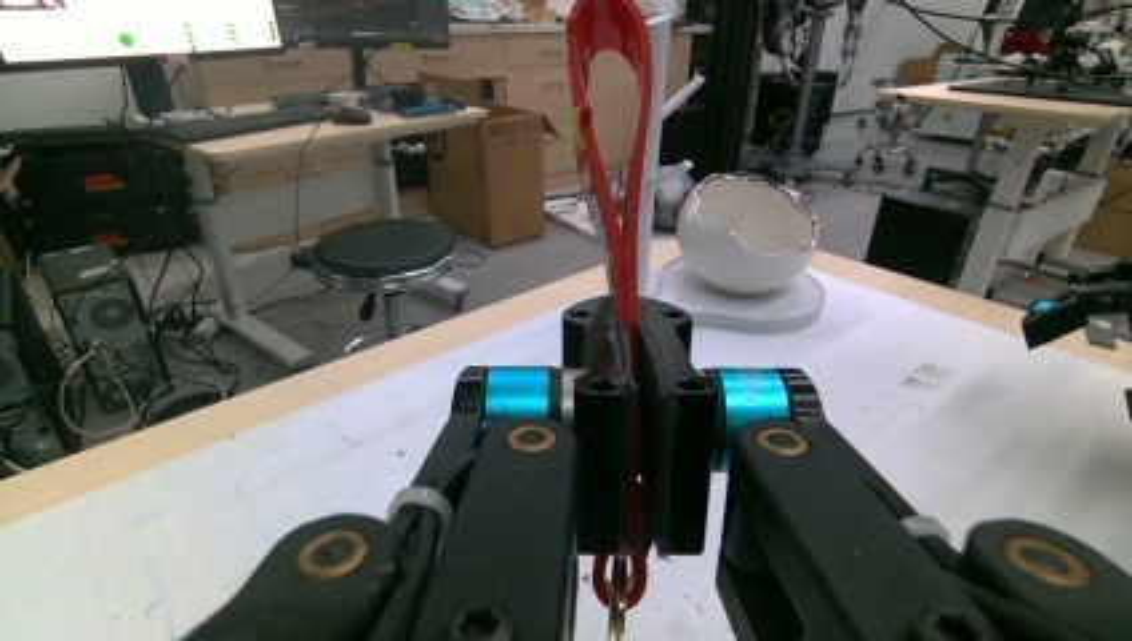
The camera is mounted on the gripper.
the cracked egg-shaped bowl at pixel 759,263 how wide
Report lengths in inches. 4.9 inches
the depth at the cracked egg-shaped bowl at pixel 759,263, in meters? 0.533 meters
